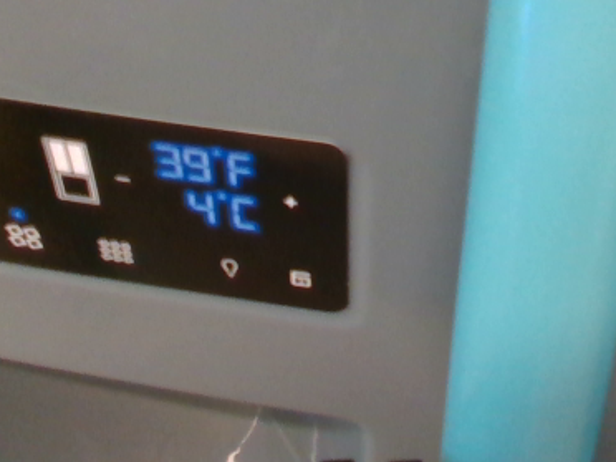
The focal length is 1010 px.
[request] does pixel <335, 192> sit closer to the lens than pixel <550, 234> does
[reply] No.
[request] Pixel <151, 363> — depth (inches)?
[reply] It's about 7.4 inches away.
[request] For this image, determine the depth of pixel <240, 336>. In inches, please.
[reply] Estimated at 7.0 inches.
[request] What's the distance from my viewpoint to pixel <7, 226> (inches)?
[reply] Estimated at 7.0 inches.
